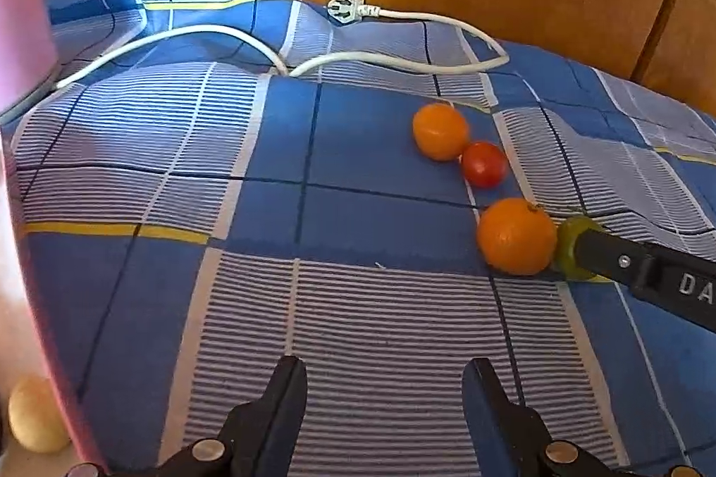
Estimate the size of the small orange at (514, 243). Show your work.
True size ~ 3.5 cm
Endpoints: (505, 271), (528, 202)
Size in pixels = sqrt((528 - 505)**2 + (271 - 202)**2) = 73 px
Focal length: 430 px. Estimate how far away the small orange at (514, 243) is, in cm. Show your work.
Distance = focal length * true size / size in pixels = 430 * 3.5 / 73 = 20.6 cm
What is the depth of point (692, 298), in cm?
9.8
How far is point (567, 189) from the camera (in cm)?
26.3
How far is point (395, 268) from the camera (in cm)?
19.9
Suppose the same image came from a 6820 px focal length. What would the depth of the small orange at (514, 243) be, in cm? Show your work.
Distance = focal length * true size / size in pixels = 6820 * 3.5 / 73 = 327.0 cm
